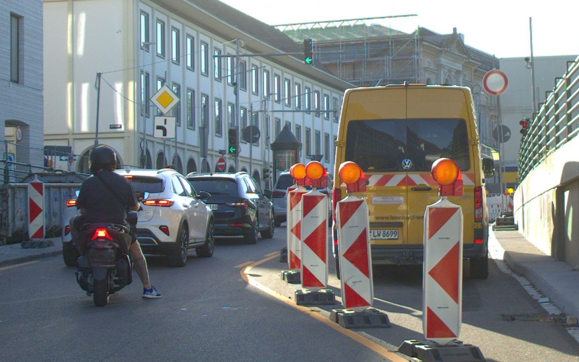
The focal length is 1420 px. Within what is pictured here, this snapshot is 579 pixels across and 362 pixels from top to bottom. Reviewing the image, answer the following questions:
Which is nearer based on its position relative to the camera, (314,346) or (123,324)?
(314,346)

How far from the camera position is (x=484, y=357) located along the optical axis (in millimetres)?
10735

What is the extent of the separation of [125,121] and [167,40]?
5.25m

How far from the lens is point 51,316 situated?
1415 cm

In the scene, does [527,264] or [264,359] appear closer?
[264,359]

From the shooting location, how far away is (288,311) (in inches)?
576

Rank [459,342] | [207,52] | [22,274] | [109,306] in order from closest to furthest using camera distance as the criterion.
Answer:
[459,342] → [109,306] → [22,274] → [207,52]

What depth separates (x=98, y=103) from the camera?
6817 cm

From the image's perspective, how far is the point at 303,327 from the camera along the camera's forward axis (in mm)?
13147

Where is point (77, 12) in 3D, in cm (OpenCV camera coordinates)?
(-1025, -809, 6861)

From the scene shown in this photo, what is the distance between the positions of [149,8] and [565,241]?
4970cm

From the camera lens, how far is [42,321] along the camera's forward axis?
537 inches

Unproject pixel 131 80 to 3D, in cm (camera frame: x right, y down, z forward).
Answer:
(-755, -478, 6785)

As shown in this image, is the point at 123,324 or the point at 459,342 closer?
the point at 459,342

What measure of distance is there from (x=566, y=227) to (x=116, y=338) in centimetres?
945

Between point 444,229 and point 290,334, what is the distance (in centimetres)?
244

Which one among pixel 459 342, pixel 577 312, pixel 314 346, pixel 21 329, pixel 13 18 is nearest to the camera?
pixel 459 342

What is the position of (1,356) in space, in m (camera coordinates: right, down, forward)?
(-2.26, 1.37, 11.15)

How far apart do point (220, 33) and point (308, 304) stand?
65304 millimetres

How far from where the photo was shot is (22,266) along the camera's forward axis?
21.1 metres

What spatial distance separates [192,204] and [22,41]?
107 feet

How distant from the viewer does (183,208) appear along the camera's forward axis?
68.7ft

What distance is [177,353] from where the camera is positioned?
37.4 ft
